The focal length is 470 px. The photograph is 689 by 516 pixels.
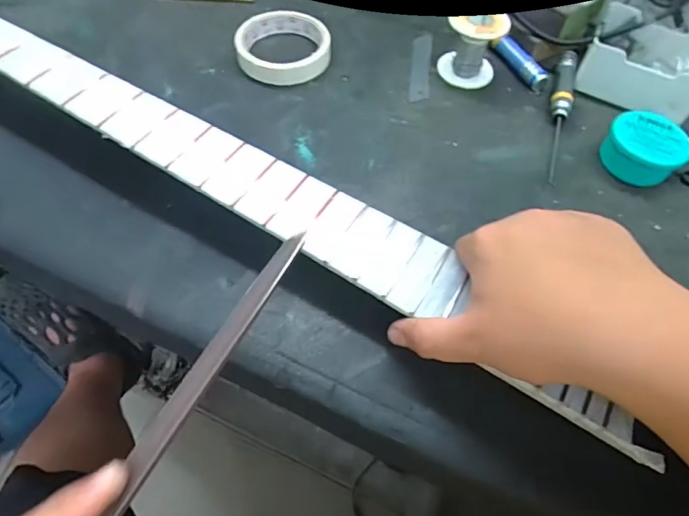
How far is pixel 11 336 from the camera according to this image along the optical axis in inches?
41.31

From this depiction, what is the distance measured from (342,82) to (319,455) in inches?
30.69

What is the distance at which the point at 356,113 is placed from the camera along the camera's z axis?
0.430 metres

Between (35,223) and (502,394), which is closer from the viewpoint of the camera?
(502,394)

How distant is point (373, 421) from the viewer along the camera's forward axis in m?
0.293

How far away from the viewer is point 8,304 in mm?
784

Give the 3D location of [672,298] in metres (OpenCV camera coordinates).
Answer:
(0.156, 0.019, 0.222)

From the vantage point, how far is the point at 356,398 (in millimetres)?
298

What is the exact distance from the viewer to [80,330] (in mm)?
824

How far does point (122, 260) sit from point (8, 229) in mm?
104

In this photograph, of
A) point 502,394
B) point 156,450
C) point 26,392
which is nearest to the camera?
point 156,450

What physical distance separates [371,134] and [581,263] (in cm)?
23.1

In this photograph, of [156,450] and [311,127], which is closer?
[156,450]

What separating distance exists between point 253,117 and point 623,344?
33.3 cm

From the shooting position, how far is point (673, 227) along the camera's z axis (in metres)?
0.376

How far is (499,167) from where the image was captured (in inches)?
15.60

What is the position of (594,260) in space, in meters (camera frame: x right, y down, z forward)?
(0.130, 0.001, 0.243)

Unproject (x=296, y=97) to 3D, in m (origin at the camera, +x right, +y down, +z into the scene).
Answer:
(-0.044, -0.150, 0.437)

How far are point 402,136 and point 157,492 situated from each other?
863 mm

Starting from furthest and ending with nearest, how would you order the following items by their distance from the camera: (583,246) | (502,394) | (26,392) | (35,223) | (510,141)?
(26,392) > (510,141) > (35,223) > (502,394) > (583,246)

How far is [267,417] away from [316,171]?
74.3cm

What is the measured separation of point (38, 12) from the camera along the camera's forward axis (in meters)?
0.482
